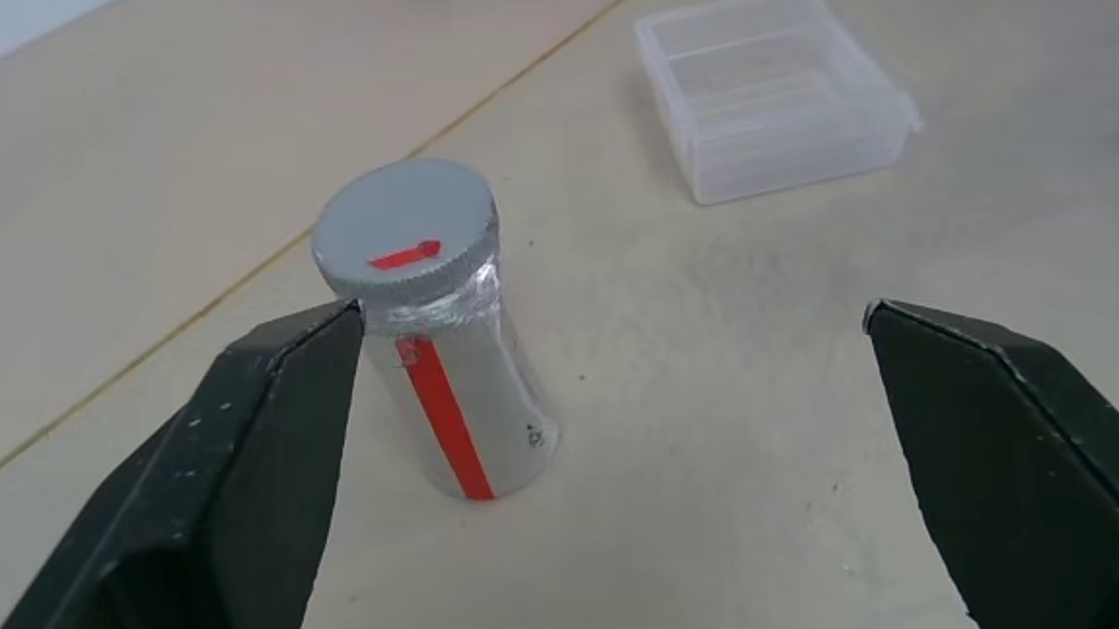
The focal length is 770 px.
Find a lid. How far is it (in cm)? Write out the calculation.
Position in the image: (403, 234)
Edges: (318, 266), (492, 201)
Size in the image = sqrt((492 - 318)^2 + (266 - 201)^2) = 186 px
Actual size: about 4.6 cm
Depth = focal length * actual size / size in the image = 770 * 4.6 / 186 = 19.0 cm
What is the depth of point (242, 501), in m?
0.065
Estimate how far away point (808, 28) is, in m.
0.377
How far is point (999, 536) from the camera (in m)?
0.075
